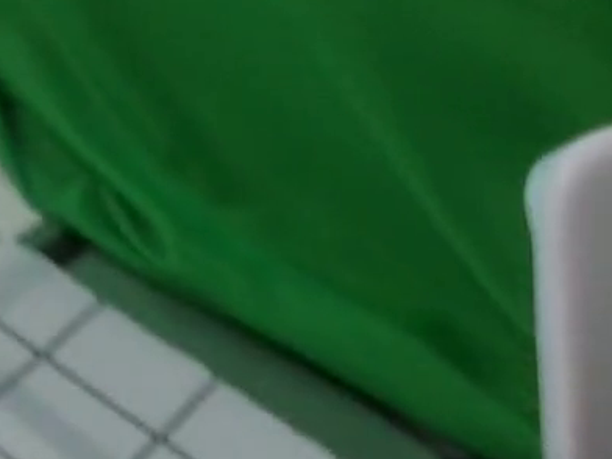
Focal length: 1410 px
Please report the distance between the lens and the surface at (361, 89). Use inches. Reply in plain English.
Its depth is about 18.4 in.
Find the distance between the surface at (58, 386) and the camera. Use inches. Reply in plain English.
Approximately 17.9 in.
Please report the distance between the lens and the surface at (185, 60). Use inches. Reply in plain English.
Its depth is about 19.7 in.
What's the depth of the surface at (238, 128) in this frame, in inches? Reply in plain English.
About 19.7 in from the camera.
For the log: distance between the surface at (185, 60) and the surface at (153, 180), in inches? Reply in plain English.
It comes to 1.8 in.
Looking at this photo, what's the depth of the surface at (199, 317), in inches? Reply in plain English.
It's roughly 19.5 in from the lens.
